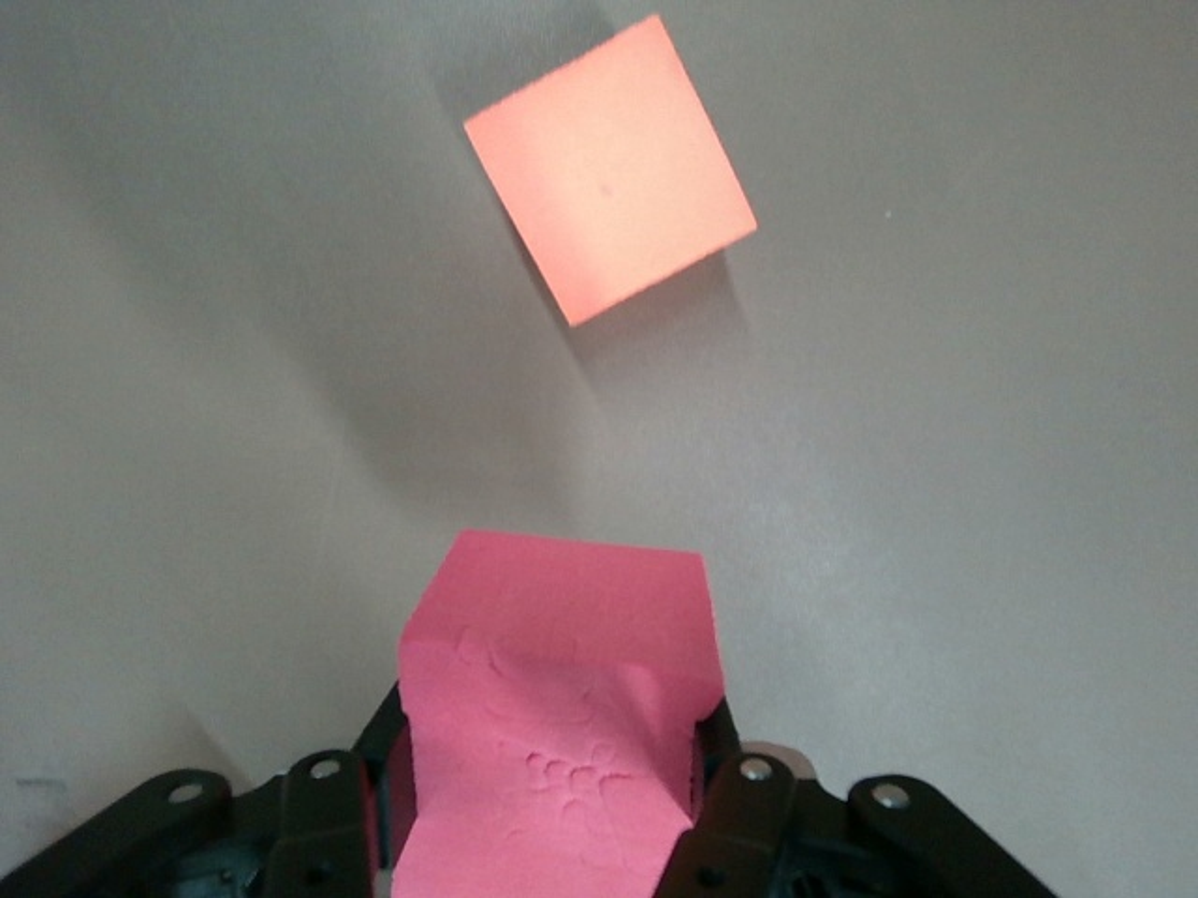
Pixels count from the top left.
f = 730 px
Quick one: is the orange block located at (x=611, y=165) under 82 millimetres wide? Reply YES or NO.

YES.

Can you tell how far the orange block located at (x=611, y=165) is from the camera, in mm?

195 millimetres.

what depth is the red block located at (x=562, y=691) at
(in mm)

131 millimetres.

